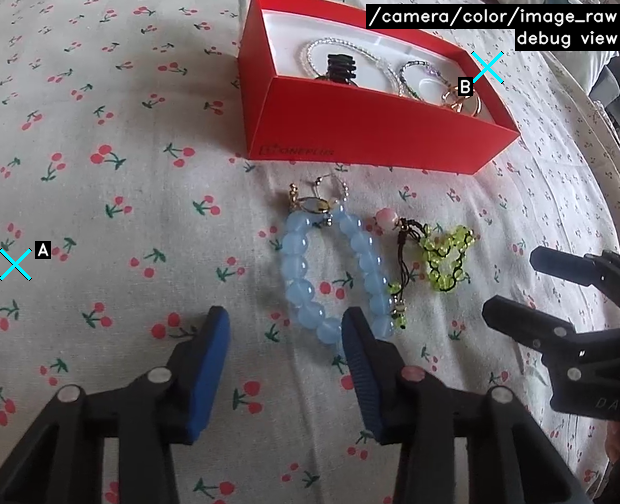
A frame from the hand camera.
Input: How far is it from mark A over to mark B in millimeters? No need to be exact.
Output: 523 mm.
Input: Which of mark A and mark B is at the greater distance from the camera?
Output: Mark B.
